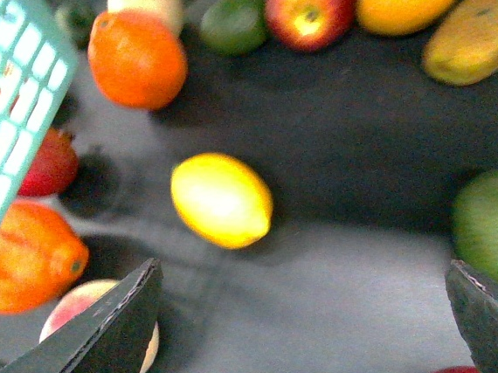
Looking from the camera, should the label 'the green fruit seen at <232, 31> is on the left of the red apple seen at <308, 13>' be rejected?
no
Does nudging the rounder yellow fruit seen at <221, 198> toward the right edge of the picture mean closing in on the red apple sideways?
yes
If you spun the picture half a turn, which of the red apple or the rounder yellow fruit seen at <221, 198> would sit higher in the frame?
the rounder yellow fruit
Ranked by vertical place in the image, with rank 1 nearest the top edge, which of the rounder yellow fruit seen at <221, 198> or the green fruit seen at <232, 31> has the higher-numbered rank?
the rounder yellow fruit
